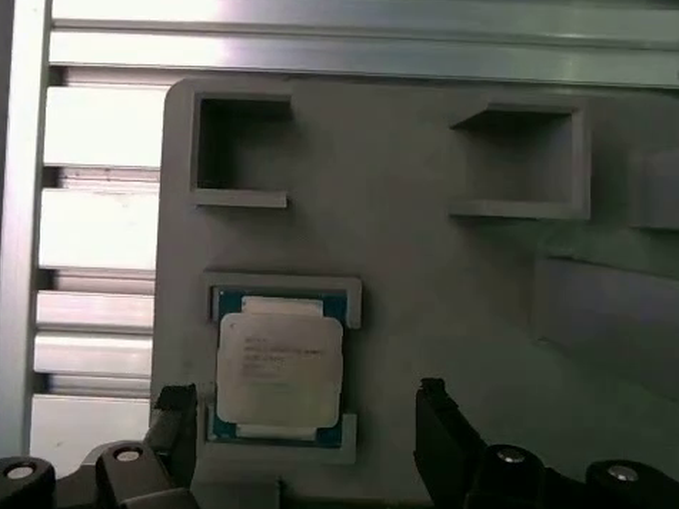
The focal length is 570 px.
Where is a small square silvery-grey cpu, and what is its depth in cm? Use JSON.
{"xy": [279, 353], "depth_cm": 19.6}
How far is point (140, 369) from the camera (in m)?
0.218
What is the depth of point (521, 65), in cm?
22.2
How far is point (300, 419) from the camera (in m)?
0.196
